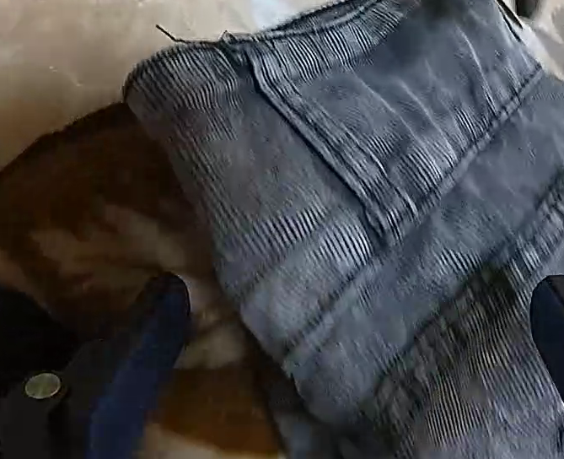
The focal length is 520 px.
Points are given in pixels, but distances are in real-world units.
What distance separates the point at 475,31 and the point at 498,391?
0.437 feet

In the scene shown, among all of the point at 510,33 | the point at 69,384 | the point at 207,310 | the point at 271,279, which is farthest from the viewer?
the point at 510,33

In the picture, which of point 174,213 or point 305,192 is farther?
point 174,213

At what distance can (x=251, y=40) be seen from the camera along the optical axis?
132 millimetres

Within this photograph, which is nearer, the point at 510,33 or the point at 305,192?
the point at 305,192

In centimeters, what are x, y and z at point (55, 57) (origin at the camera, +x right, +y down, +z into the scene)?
(-7.4, -5.1, 14.9)

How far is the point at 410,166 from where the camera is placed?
13.8cm

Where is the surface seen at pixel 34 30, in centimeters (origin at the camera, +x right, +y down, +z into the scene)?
(-8.4, -6.1, 14.9)

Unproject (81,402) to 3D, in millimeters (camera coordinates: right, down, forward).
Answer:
(-32, 28, 76)

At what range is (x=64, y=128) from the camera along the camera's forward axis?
14.6 centimetres

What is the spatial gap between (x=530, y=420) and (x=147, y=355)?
98mm

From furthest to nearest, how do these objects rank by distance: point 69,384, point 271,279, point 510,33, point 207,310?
point 510,33 → point 207,310 → point 271,279 → point 69,384

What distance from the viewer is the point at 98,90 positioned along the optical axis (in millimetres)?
150

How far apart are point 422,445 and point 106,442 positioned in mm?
75

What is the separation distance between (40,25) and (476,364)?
16.6cm

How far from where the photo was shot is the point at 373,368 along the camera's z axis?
11.9cm

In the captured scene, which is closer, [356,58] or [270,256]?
[270,256]

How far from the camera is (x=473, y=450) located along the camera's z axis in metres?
0.12

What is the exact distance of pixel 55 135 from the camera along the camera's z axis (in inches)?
5.70

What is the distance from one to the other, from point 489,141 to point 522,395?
0.266ft

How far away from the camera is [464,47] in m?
0.17

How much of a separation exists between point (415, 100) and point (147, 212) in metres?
0.09

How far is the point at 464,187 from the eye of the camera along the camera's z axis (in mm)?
143
